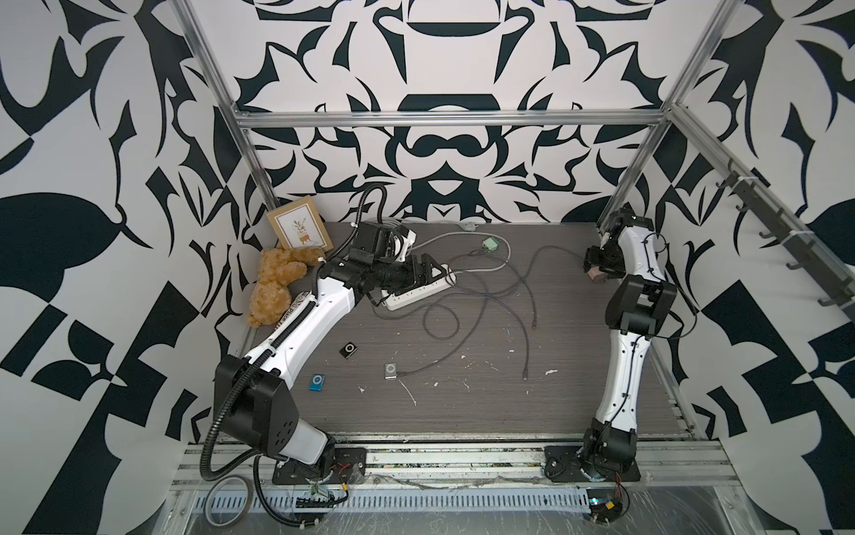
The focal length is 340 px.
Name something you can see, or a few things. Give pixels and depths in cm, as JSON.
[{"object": "dark usb cable yellow charger", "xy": [489, 296], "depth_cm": 103.0}, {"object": "blue mp3 player", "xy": [317, 381], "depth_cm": 86.7}, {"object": "framed plant picture", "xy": [298, 224], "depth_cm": 107.0}, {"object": "black mp3 player", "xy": [349, 349], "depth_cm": 91.8}, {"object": "tan teddy bear", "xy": [279, 268], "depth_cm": 98.8}]
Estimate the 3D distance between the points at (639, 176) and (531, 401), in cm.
77.6
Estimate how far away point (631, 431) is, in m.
0.666
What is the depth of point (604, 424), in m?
0.673
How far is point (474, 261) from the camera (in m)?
1.121
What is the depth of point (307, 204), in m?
1.058
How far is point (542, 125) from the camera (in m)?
0.979
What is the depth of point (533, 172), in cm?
111.0
